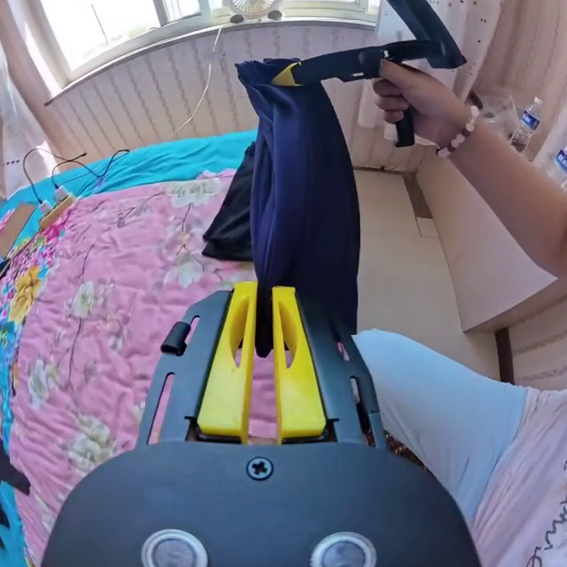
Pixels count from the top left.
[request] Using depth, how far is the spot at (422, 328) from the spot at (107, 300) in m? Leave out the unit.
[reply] 1.26
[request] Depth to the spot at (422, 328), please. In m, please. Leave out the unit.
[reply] 1.04
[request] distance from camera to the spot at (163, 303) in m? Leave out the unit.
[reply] 0.51
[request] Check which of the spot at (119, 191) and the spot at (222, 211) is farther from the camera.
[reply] spot at (119, 191)
